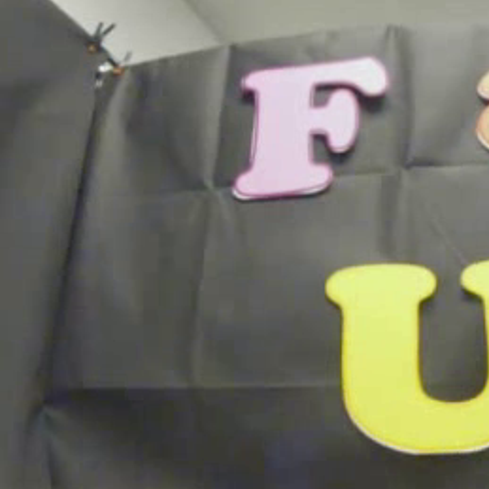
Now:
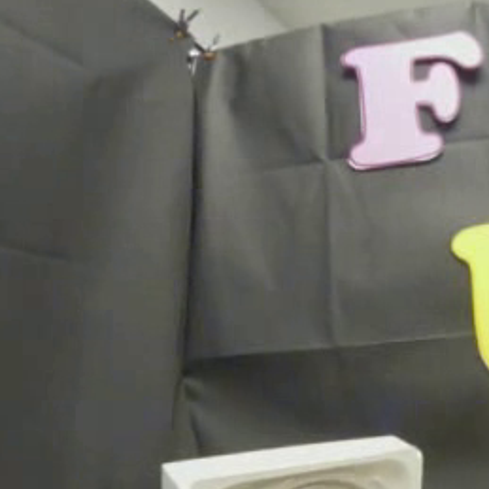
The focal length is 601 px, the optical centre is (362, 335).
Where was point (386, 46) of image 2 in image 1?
[290, 69]
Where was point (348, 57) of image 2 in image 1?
[249, 79]
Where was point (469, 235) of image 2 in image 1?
[345, 276]
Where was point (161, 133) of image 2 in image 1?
[53, 150]
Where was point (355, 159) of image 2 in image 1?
[240, 188]
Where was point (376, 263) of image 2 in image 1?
[247, 300]
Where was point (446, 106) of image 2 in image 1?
[341, 136]
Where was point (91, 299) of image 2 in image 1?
out of view
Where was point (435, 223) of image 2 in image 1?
[313, 261]
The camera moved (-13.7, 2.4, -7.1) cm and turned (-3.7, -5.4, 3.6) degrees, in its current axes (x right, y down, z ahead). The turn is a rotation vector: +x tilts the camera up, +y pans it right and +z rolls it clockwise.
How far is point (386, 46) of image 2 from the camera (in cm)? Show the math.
Match in image 1: (290, 69)
Lens distortion: too large to triangulate
Estimated depth: about 121.3 cm
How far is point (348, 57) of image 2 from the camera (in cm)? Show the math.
Match in image 1: (249, 79)
Lens distortion: too large to triangulate
Estimated depth: about 123.2 cm
